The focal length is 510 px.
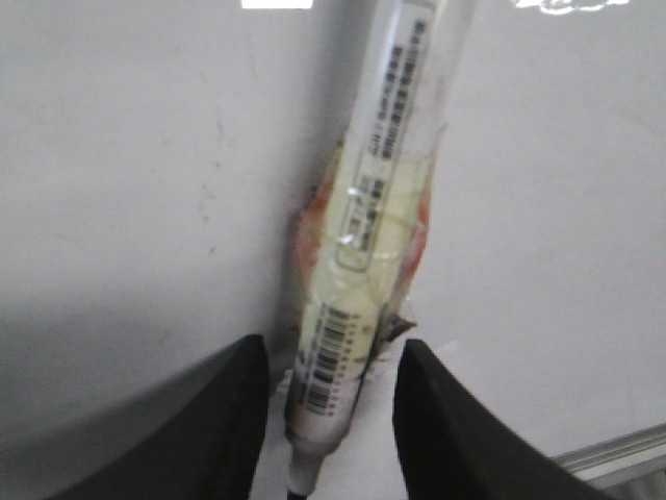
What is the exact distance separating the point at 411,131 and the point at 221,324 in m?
0.060

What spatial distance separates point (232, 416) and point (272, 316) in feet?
0.115

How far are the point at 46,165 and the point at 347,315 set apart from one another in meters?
0.059

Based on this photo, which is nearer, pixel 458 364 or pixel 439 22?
pixel 439 22

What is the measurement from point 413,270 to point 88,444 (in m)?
0.082

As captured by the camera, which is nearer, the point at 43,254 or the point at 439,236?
the point at 43,254

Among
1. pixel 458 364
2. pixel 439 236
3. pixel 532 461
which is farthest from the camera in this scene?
pixel 458 364

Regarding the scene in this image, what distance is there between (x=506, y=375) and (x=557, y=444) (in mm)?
43

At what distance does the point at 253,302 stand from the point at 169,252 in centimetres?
2.2

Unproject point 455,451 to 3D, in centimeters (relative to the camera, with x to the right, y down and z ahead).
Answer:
(1.8, 3.3, 7.7)

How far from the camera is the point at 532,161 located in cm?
12.0

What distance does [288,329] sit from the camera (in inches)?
4.67

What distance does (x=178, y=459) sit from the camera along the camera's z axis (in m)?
0.068

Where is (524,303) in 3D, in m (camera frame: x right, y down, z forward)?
(0.051, 0.020, 0.138)

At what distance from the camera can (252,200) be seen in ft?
0.338

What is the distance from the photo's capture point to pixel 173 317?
10.9 centimetres

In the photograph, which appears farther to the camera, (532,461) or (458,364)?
(458,364)

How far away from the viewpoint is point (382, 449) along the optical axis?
0.481ft

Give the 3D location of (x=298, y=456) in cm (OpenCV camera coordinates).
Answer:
(-0.8, 4.8, 10.9)

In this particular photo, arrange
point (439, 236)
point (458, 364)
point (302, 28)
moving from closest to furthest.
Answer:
point (302, 28) → point (439, 236) → point (458, 364)

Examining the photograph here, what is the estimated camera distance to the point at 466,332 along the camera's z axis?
0.448 ft

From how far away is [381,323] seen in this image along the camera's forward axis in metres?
0.098

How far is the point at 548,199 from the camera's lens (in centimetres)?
12.5
